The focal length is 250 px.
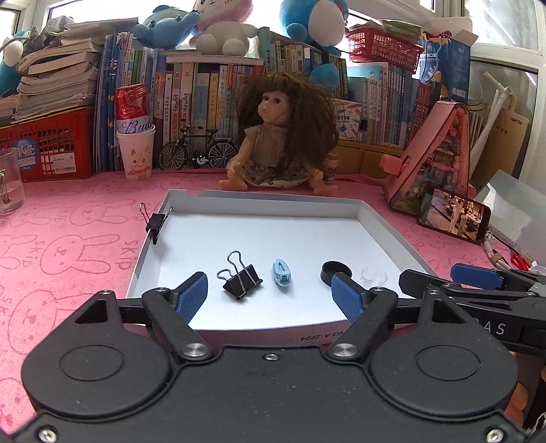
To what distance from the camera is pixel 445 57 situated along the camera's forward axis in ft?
1.721

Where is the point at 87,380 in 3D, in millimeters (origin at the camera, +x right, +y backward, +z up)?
(-43, -38, -39)

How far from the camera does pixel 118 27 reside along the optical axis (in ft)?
1.136

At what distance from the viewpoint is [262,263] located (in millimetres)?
276

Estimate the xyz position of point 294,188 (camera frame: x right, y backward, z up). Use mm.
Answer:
(44, -486, 50)

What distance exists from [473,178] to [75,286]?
963 mm

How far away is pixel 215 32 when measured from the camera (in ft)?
1.514

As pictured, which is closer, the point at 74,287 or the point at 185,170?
the point at 74,287

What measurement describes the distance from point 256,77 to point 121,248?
0.381 meters

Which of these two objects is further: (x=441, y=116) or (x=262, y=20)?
(x=262, y=20)

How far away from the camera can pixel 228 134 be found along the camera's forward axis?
533mm

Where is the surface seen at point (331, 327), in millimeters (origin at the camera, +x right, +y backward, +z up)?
(45, -173, -84)

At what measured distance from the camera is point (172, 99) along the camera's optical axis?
0.468 m

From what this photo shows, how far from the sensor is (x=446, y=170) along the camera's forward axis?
417 mm

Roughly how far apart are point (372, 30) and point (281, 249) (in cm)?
61.1

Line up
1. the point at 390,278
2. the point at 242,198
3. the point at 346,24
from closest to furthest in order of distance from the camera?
the point at 390,278 < the point at 242,198 < the point at 346,24

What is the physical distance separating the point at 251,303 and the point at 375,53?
25.91 inches

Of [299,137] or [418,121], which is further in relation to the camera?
[418,121]

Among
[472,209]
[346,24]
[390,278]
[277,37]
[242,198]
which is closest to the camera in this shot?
[390,278]

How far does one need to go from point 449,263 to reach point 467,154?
0.737 ft

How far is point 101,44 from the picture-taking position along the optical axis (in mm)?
340

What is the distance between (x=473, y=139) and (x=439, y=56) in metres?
0.284

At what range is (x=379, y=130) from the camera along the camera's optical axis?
600 millimetres
